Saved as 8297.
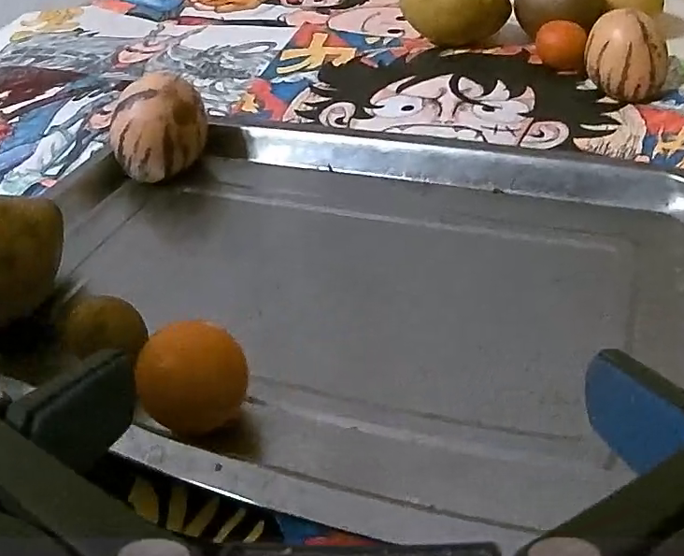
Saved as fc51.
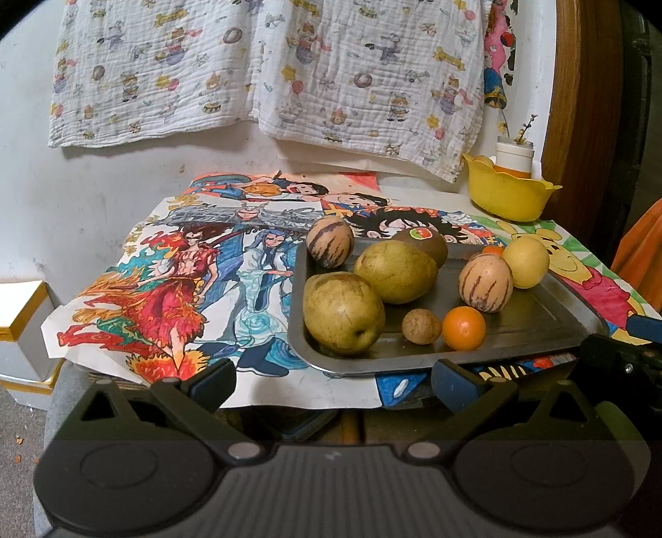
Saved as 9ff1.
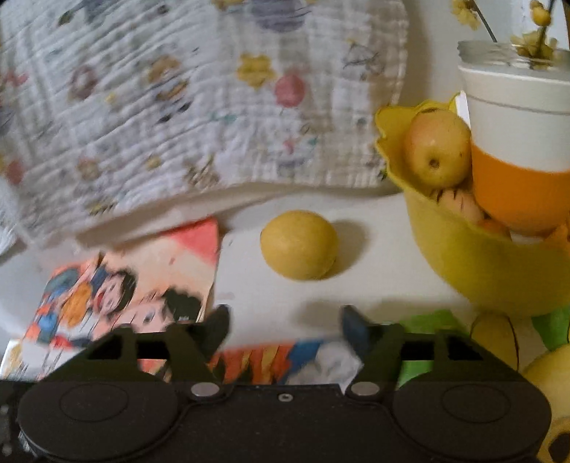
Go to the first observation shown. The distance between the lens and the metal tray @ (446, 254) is 27.5 cm.
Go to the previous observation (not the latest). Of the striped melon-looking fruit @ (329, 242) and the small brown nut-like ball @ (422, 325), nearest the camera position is the small brown nut-like ball.
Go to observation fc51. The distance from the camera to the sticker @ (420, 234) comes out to 28.5 cm.
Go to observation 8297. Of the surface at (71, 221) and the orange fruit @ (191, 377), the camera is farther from the surface at (71, 221).
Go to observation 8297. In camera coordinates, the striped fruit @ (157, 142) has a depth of 31.5 cm.
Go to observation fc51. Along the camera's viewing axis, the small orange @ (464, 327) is 19.5 cm out.
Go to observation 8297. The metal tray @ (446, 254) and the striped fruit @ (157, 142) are 14.4 cm apart.
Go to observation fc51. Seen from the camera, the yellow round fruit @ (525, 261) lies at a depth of 27.4 cm.
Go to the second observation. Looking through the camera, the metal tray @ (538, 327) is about 24.3 cm away.
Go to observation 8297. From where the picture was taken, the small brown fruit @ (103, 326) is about 22.0 cm away.
